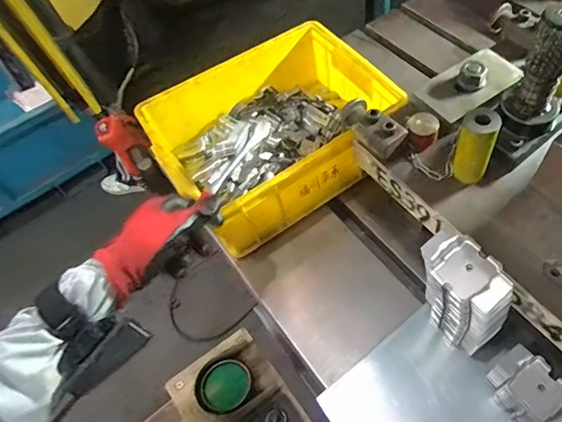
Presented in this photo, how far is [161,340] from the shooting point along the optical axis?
1633 millimetres

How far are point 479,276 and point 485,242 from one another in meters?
0.083

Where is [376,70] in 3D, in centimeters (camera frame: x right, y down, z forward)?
(15.5, -22.6, 66.0)

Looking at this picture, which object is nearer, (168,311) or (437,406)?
(437,406)

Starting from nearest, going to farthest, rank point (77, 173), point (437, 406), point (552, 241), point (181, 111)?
point (552, 241) < point (437, 406) < point (181, 111) < point (77, 173)

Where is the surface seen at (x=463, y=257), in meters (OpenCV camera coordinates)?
(0.185, 0.047, 0.412)

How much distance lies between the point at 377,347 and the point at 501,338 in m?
0.164

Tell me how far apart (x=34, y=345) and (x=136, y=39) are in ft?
7.680

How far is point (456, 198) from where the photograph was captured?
498 millimetres

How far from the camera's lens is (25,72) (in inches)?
71.76

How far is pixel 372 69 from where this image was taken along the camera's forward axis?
0.659 m

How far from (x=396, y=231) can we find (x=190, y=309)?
1.163 m

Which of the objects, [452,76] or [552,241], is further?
[452,76]

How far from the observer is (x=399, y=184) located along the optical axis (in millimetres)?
539

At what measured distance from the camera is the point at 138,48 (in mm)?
2479

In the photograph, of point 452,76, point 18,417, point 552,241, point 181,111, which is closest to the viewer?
point 18,417

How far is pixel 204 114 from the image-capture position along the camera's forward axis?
29.16 inches

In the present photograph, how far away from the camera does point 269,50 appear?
28.84 inches

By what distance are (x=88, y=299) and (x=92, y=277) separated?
1.9 centimetres

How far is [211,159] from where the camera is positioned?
2.348 ft

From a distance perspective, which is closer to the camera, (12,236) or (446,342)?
(446,342)

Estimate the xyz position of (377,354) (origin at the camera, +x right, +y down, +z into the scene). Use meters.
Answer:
(0.127, 0.185, 0.550)

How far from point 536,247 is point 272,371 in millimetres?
437
